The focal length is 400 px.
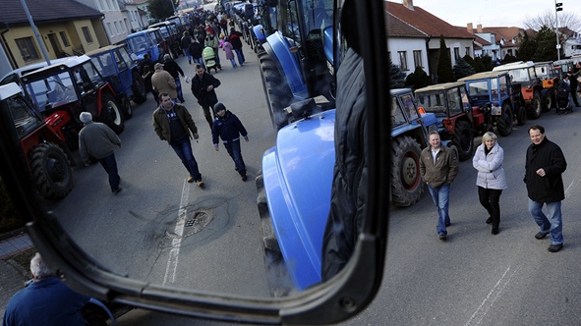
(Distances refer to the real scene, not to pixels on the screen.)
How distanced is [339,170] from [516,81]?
16360mm

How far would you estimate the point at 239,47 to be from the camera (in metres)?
18.3

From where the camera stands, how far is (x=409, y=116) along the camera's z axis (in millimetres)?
7049

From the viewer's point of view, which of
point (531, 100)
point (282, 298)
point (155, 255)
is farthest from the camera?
point (531, 100)

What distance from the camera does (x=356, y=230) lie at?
4.17ft

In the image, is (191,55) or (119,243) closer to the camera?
(119,243)

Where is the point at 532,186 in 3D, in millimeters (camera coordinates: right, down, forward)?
(3128, 299, 5137)

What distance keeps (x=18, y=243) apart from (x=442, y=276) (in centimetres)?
629

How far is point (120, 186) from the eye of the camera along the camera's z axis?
17.0 ft

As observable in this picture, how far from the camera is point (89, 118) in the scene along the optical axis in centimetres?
531

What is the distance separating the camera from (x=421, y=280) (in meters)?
4.89

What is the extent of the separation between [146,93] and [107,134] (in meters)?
9.52

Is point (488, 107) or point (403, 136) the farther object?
point (488, 107)

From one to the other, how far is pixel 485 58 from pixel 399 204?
2845cm

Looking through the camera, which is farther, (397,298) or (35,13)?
(397,298)

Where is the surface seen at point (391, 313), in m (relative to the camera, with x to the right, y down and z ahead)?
(1.12, 1.66, 4.39)

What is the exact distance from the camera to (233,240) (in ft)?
18.7

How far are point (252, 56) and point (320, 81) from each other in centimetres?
1480

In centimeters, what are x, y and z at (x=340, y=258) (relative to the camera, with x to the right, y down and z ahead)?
(17, 32, 132)

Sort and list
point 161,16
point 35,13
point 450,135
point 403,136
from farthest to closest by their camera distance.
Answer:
point 161,16
point 450,135
point 403,136
point 35,13

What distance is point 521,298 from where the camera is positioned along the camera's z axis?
4.35m

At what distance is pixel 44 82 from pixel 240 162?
13.9 ft

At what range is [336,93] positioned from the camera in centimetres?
190
